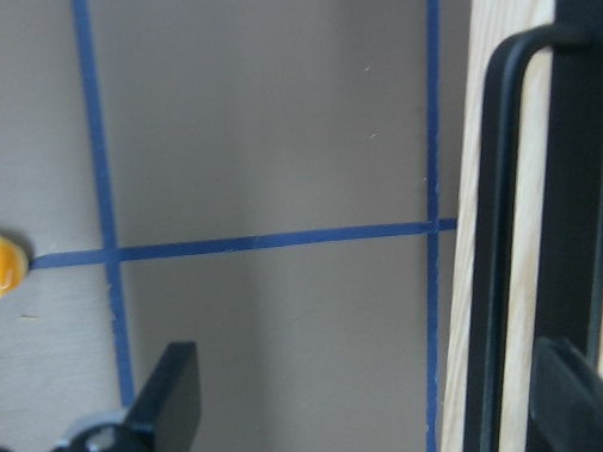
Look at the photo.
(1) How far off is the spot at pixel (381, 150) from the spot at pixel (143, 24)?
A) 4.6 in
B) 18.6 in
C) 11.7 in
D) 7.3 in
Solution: D
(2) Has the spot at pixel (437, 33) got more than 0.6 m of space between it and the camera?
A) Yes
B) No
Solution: B
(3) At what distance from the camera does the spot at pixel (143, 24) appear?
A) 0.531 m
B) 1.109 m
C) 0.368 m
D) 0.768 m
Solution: C
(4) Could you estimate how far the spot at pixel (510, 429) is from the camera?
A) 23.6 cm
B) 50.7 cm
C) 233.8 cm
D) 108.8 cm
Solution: A
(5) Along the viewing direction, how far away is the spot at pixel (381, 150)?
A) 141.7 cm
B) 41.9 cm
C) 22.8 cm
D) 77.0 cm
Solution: B
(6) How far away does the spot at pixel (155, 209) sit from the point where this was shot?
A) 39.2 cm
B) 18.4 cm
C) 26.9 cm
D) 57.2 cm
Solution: A
